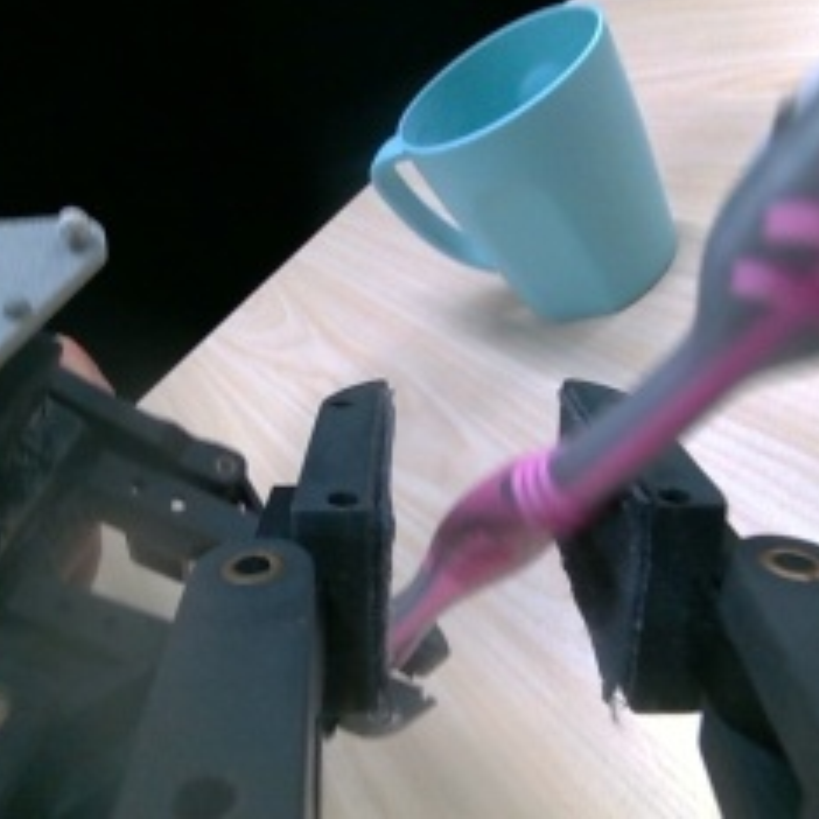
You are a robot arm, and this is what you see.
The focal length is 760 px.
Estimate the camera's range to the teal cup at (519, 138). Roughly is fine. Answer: 26 cm.
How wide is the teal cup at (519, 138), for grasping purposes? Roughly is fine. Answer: 11 cm.
